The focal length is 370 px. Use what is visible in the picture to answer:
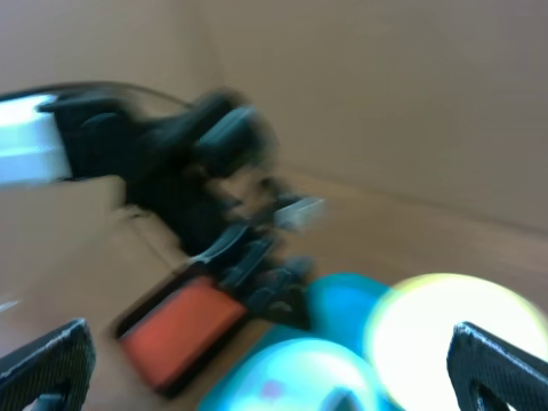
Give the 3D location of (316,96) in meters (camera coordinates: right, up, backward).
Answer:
(0.088, 0.223, -0.759)

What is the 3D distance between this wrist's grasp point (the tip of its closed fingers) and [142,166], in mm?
213

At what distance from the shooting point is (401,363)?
0.44m

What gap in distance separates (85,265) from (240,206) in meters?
0.70

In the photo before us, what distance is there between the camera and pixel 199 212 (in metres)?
0.31

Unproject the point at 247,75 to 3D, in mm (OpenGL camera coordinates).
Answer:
(-66, 321, -914)

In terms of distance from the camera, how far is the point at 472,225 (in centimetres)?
59.8

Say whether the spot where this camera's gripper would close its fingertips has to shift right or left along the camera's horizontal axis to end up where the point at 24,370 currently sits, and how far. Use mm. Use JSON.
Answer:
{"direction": "left", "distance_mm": 46}

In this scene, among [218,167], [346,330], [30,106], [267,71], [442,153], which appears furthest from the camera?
[267,71]

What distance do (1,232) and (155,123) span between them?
73.2 cm

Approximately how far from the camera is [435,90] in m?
0.55

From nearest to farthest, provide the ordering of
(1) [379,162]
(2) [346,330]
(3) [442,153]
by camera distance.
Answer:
(2) [346,330] → (3) [442,153] → (1) [379,162]

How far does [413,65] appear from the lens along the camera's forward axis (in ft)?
1.83

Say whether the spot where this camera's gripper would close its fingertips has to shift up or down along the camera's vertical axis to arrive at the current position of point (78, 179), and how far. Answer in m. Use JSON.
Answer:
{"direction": "up", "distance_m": 0.053}

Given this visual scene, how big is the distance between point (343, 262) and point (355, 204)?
16.2 centimetres

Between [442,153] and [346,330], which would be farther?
[442,153]

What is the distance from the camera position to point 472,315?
0.45 metres

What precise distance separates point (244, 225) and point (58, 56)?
669 mm

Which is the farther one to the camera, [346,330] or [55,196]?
[55,196]

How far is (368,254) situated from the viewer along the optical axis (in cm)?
62.0

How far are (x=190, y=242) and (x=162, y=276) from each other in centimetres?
46.4

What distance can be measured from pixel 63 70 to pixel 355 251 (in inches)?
27.24

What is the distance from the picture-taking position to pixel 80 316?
28.48 inches

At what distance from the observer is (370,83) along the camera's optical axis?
638 mm

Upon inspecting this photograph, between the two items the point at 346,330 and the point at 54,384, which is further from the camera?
the point at 346,330

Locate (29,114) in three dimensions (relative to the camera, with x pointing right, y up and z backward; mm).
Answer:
(-162, 60, -241)

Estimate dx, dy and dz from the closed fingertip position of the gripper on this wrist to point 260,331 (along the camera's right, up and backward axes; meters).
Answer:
(-0.018, -0.154, -0.459)
